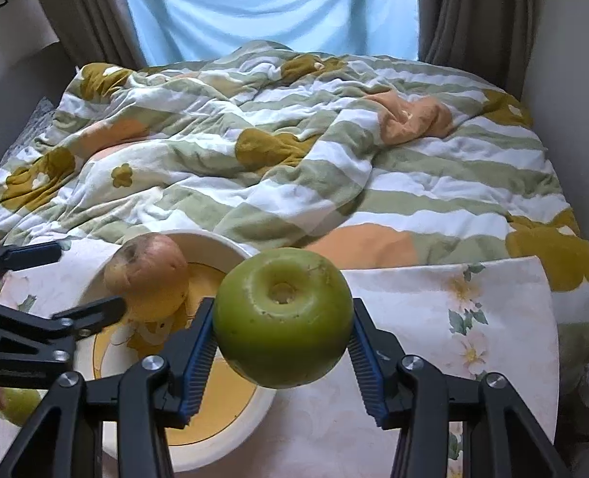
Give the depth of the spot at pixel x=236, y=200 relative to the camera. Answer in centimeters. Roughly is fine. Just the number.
57
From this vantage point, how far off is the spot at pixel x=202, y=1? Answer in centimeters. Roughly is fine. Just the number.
98
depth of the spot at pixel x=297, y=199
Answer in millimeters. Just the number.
466
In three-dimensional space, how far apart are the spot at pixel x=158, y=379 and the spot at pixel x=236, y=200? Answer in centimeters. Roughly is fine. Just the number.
52
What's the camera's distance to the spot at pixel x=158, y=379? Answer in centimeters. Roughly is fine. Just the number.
7
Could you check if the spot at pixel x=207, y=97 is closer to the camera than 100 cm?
yes
